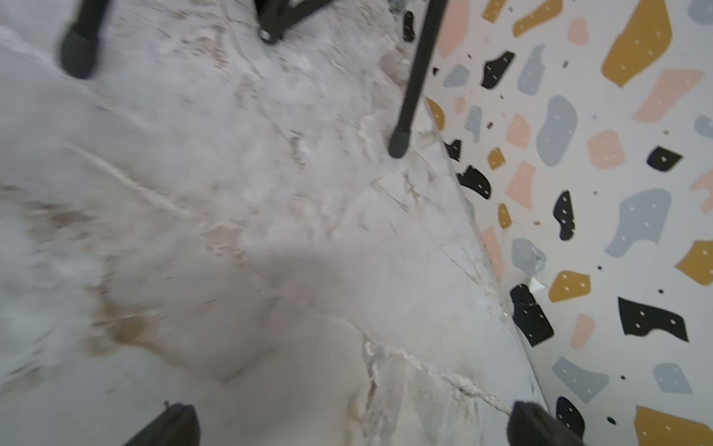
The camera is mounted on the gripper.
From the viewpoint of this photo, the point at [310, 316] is 20.1 centimeters away.
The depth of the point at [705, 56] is 24.1 centimeters.
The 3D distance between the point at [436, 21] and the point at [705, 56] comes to 20.1 centimeters.
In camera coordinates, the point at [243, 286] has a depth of 19.0 centimeters.
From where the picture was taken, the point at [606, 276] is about 29.1 centimeters away.
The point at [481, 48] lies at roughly 38.3 centimeters from the camera.
